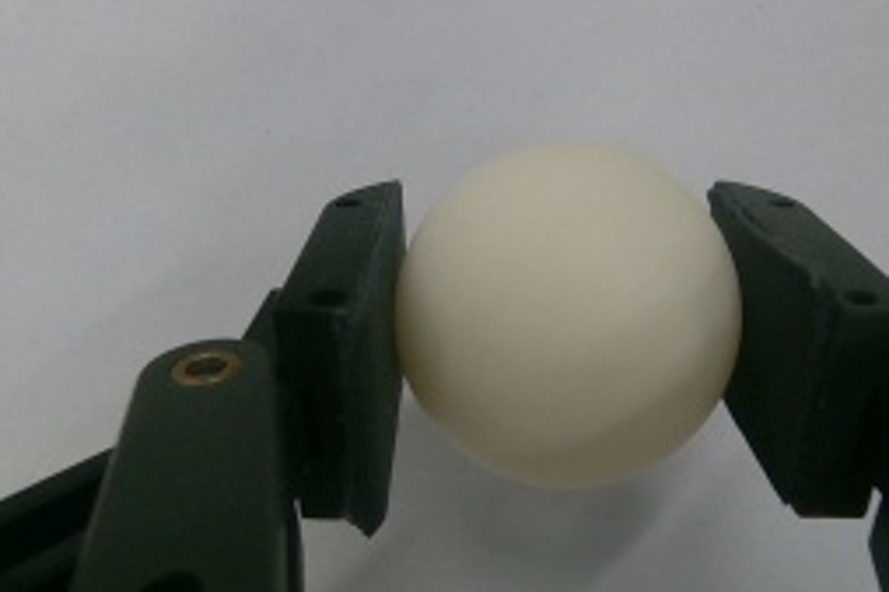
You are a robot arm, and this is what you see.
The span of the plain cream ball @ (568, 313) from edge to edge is 2 inches.
